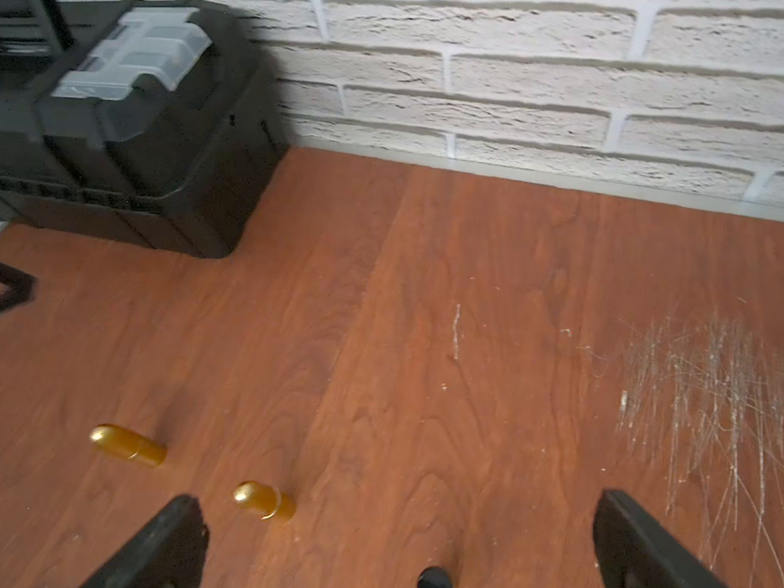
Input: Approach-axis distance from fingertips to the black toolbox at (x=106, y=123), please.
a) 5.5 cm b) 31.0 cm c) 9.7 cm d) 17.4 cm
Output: b
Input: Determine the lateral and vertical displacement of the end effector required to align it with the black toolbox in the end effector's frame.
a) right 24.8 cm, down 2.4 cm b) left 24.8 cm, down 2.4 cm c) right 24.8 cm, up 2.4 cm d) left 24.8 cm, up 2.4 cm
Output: d
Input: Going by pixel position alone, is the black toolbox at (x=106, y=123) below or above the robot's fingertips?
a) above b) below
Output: a
